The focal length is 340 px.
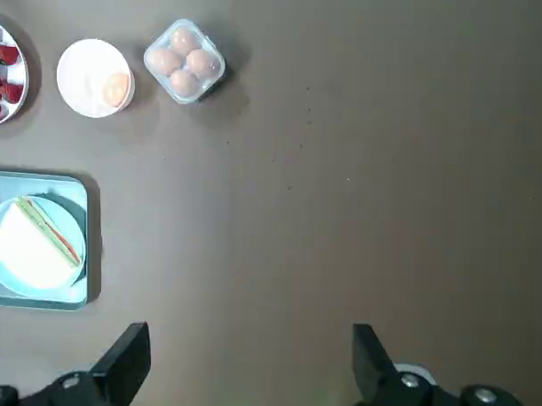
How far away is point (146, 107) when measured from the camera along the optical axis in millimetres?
592

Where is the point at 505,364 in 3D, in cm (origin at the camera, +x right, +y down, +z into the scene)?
(44.2, 30.6, 63.7)

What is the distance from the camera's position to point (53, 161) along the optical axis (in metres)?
0.609

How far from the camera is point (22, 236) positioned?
56.3cm

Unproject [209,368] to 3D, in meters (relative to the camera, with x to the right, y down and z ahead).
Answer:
(-0.118, 0.319, 0.655)

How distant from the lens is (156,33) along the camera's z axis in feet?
1.888

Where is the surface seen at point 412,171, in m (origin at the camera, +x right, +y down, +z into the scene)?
(0.247, -0.055, 0.594)

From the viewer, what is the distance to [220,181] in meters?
0.606

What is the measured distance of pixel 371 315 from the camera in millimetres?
631

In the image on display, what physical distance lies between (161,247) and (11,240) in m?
0.236

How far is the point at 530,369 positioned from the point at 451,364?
0.486 ft

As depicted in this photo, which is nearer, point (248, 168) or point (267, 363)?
point (248, 168)

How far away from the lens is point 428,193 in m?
0.599

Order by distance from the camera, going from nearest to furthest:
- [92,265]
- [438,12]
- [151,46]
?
[151,46] → [438,12] → [92,265]

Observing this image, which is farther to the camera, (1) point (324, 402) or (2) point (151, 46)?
(1) point (324, 402)

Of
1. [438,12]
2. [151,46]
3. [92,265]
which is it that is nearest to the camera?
[151,46]

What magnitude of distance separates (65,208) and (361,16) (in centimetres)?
60.9

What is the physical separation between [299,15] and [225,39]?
5.01 inches

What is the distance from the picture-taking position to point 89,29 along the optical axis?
1.895ft

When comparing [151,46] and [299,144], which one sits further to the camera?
[299,144]

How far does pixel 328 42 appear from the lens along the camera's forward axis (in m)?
0.570

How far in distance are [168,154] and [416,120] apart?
431mm
